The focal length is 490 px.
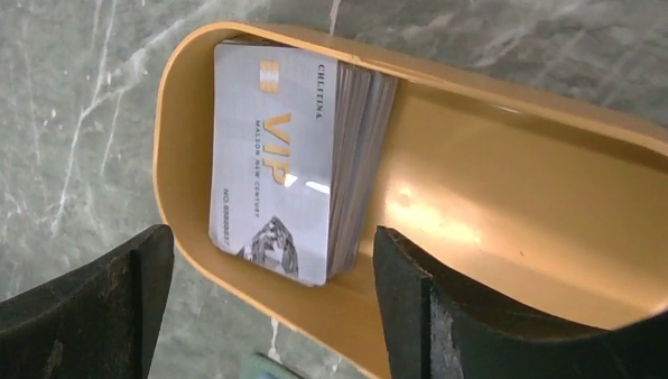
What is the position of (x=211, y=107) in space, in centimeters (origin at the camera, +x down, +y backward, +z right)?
(-3.4, -19.8, -5.1)

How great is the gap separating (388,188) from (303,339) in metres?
0.096

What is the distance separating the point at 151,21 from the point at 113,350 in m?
0.187

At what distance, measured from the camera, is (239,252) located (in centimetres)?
20.2

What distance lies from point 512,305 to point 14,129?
361 mm

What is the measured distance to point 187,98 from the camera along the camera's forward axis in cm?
18.9

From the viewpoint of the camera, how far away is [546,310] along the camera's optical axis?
0.173m

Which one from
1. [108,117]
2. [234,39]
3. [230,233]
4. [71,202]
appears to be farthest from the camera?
[71,202]

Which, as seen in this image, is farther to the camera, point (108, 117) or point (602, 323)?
point (108, 117)

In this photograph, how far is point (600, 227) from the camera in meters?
0.158

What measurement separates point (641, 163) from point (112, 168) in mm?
259

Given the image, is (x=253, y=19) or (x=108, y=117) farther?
(x=108, y=117)

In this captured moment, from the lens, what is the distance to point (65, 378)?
7.7 centimetres

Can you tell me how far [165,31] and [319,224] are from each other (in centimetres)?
13.2

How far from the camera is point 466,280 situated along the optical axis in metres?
0.101

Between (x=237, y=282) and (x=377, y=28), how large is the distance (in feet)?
0.366

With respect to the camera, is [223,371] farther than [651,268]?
Yes

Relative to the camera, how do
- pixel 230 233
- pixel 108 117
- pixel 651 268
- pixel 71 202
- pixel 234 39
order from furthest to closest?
1. pixel 71 202
2. pixel 108 117
3. pixel 230 233
4. pixel 234 39
5. pixel 651 268

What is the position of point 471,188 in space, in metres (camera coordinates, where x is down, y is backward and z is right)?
(0.000, -0.174, 0.047)

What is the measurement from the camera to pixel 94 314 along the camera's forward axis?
8.9 centimetres

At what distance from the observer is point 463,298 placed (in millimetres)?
90

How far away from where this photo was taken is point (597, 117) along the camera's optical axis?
0.122m

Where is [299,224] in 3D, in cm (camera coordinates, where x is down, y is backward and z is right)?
(1.3, -18.3, -1.3)
